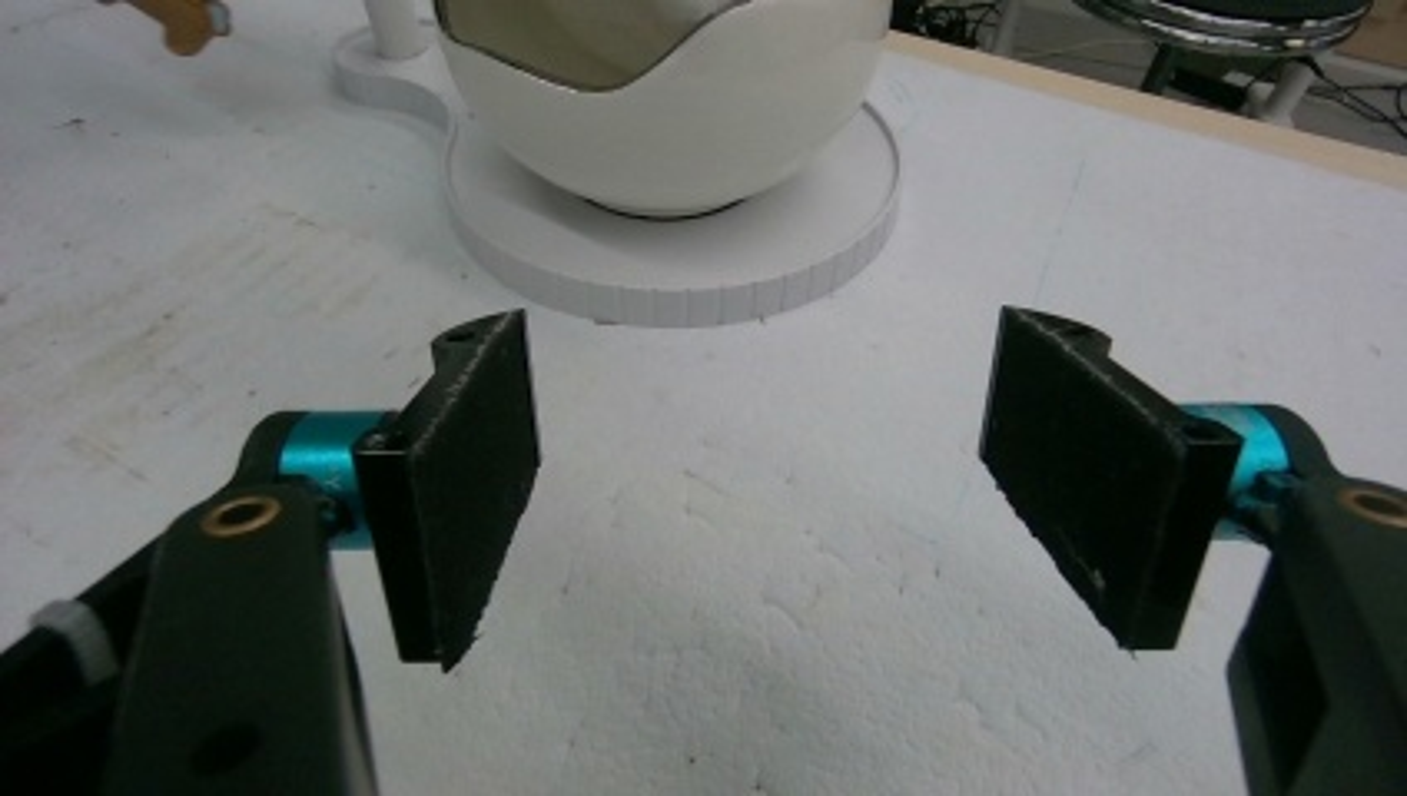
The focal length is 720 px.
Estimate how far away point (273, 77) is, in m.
0.323
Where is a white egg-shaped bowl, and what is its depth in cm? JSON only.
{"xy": [665, 101], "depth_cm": 17.6}
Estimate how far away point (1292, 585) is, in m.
0.065
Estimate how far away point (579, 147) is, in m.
0.194
